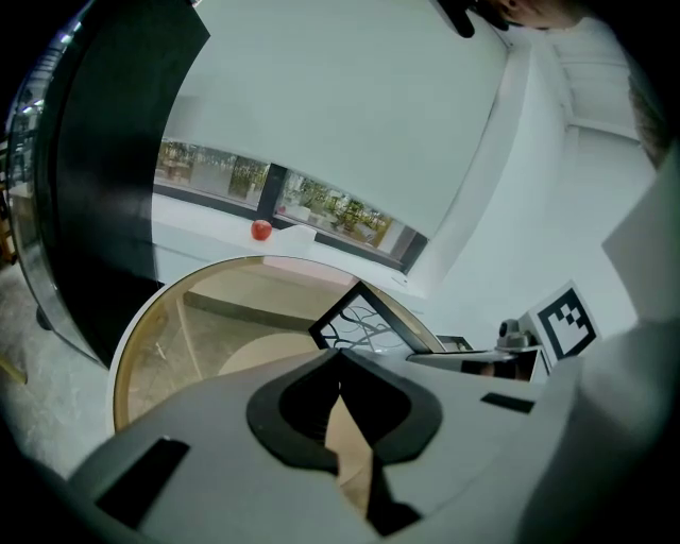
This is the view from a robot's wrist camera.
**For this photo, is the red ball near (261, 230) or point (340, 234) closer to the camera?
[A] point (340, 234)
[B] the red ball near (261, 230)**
[B] the red ball near (261, 230)

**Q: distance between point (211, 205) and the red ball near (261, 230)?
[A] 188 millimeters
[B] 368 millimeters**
[B] 368 millimeters

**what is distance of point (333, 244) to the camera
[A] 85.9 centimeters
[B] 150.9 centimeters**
[A] 85.9 centimeters

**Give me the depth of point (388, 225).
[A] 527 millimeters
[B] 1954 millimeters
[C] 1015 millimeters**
[C] 1015 millimeters

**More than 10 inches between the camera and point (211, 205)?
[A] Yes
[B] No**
[A] Yes

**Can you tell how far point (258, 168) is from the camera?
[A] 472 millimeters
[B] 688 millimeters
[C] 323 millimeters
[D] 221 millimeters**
[B] 688 millimeters

